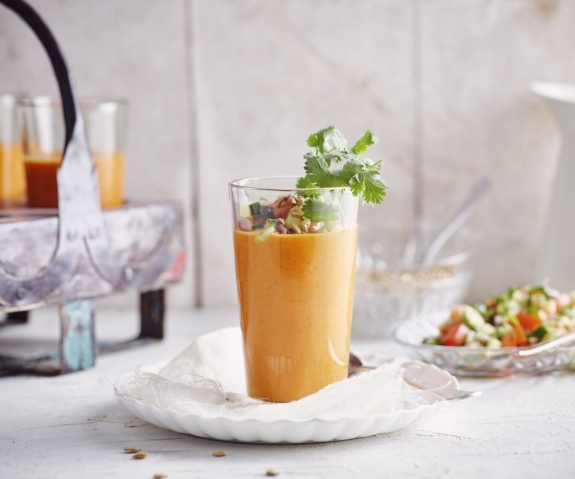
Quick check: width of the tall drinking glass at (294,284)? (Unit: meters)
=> 0.072m
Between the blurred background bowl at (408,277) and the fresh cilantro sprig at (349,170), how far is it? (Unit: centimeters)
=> 30.4cm
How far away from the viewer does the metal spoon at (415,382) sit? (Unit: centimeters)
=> 83.5cm
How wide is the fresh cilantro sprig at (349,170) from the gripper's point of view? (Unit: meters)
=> 0.054m
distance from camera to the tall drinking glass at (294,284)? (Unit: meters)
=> 0.803m
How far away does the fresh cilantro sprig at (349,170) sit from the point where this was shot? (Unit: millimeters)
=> 796mm
